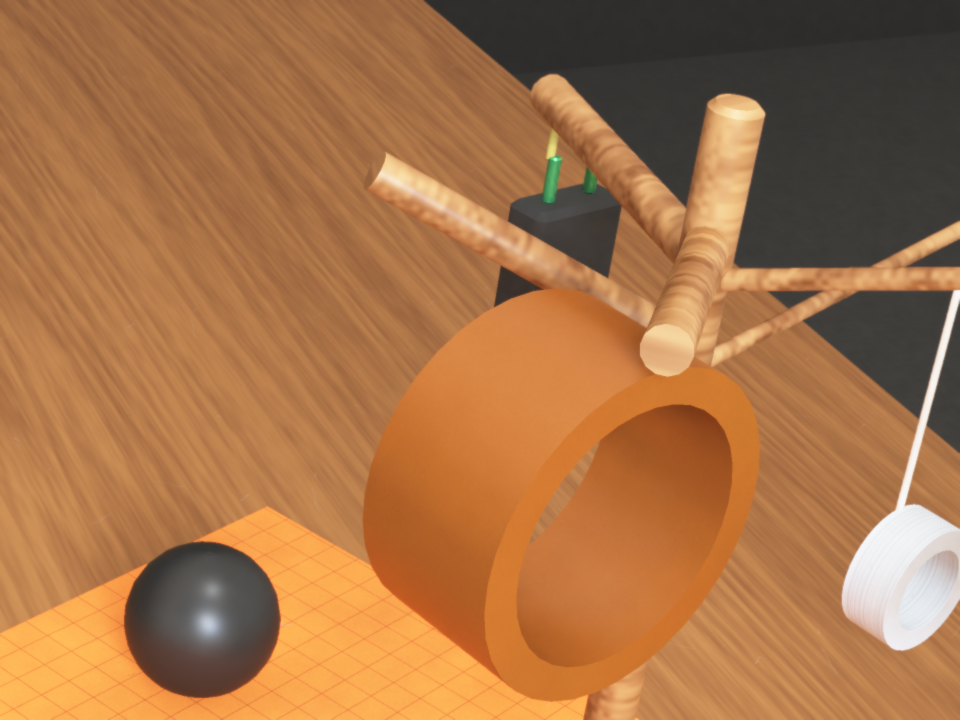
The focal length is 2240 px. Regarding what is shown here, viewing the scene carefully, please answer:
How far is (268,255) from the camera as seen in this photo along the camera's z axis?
1169mm

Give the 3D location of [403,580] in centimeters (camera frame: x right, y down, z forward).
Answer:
(-2.0, 5.6, 57.3)

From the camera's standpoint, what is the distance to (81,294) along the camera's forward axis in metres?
1.099

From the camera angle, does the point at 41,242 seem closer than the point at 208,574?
No

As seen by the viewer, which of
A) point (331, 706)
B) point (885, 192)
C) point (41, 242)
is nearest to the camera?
point (331, 706)

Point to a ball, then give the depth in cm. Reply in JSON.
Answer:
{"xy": [202, 619], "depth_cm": 78.9}

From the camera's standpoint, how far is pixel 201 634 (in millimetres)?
789

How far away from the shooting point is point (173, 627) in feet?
2.592

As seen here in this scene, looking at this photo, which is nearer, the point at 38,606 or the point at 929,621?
the point at 929,621

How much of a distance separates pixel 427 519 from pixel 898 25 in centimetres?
357.5

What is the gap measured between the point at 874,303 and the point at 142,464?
2103mm

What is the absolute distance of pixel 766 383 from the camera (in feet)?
3.675

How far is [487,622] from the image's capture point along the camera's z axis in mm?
548

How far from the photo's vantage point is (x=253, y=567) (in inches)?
31.92

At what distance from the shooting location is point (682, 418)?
1.958 feet

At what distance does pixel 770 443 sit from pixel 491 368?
526mm

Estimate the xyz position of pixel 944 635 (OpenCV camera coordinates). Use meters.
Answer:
(0.194, 0.115, 0.935)

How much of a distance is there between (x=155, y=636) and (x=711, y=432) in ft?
0.921
